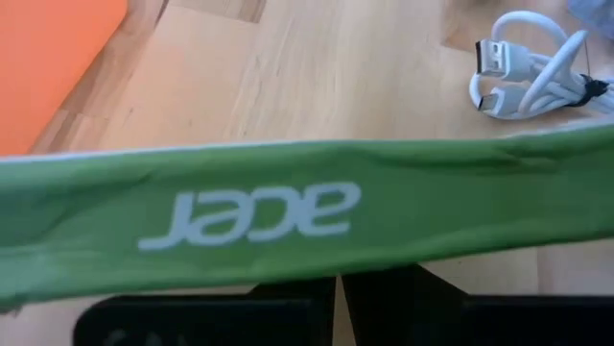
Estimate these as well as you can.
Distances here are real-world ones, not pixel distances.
The spot at pixel (335, 120) and the spot at pixel (165, 19) are 9 cm apart.
The spot at pixel (361, 108) and the spot at pixel (419, 48) are 5 cm apart.
The spot at pixel (141, 116) and the spot at pixel (407, 86) are 12 cm apart.
From the lens, the spot at pixel (335, 19) is about 15 cm away.
The spot at pixel (165, 19) has a depth from the camera of 14 cm.
The range from the camera to the spot at pixel (361, 108) is 14 cm.
